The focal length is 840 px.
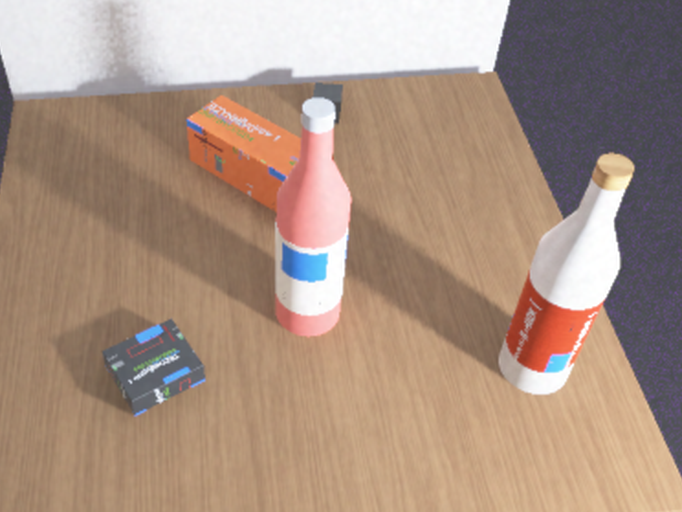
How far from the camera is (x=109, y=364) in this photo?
35.19 inches

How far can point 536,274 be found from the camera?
32.91 inches

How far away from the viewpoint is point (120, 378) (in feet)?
2.887

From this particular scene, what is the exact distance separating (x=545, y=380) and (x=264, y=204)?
16.60 inches

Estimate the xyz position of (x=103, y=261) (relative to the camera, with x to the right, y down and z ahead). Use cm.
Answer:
(-29.7, 0.7, 102.7)

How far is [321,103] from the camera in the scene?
0.778 m

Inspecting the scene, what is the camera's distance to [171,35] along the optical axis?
1.236m

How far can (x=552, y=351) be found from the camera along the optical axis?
88.2cm

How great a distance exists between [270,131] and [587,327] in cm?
47.4

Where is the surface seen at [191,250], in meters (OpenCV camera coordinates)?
(-0.189, -0.007, 1.049)

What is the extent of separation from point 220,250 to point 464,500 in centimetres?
42.3

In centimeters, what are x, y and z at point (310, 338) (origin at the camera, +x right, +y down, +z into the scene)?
(-3.6, 9.5, 97.0)

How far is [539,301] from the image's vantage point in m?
0.844

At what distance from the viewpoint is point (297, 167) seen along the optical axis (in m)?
0.820

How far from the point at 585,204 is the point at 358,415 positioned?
0.324m

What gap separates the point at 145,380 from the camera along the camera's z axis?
2.890ft
